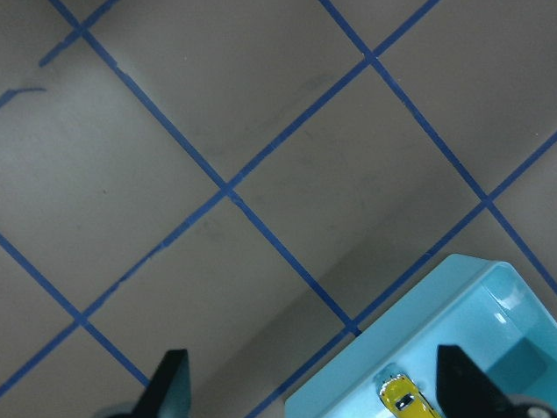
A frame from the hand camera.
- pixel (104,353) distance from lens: 51.1 centimetres
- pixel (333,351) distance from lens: 53.1 centimetres
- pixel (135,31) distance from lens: 47.5 centimetres
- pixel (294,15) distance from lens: 48.5 centimetres
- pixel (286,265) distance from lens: 51.5 centimetres
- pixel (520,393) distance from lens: 55.0 centimetres
